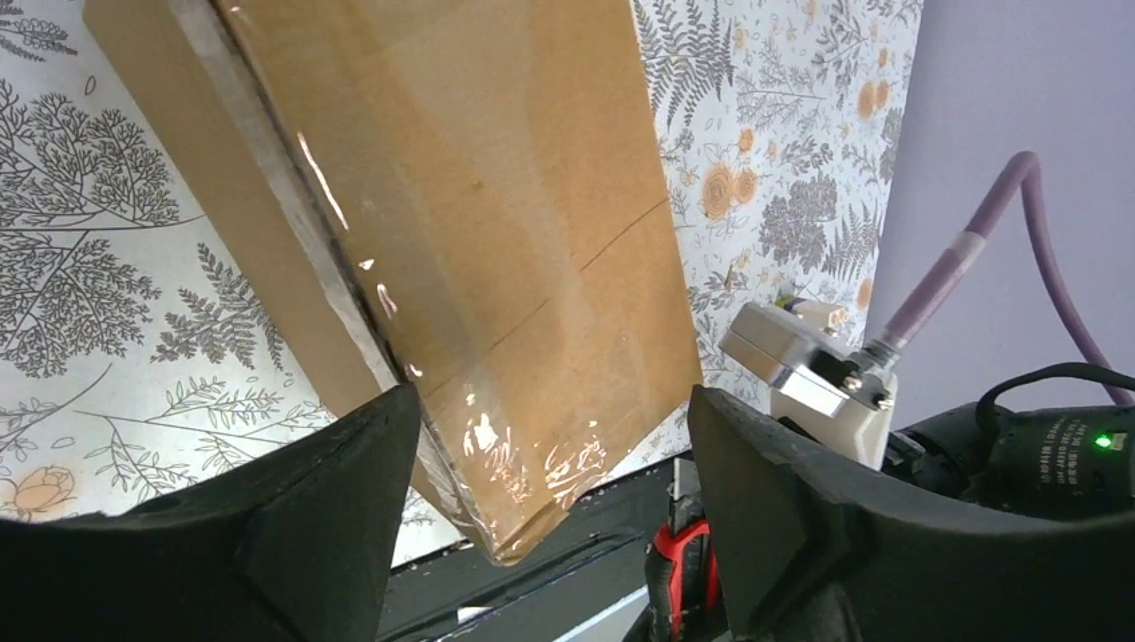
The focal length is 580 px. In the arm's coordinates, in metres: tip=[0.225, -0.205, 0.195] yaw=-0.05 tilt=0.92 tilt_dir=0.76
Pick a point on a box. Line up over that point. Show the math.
Box: pixel (466, 203)
Going straight down, the gripper lands at: (500, 373)
Gap right in the image ≈ -0.009 m
Gap up in the image ≈ 0.049 m
Image right, in the arm's axes = (cos(yaw), sin(yaw)) = (cos(-0.05), sin(-0.05)) = (0.999, -0.050)
Image up, in the arm's axes = (-sin(yaw), cos(yaw)) = (0.050, 0.999)
Move = gap right * image right + gap up * image up = -0.009 * (0.999, -0.050) + 0.049 * (0.050, 0.999) = (-0.007, 0.049) m
New position = tip + move = (0.225, -0.205) + (-0.007, 0.049) = (0.218, -0.156) m
Length of the move = sqrt((-0.007)^2 + 0.049^2) = 0.049 m
Lined up already (within 0.02 m)? 0.049 >= 0.02, so no
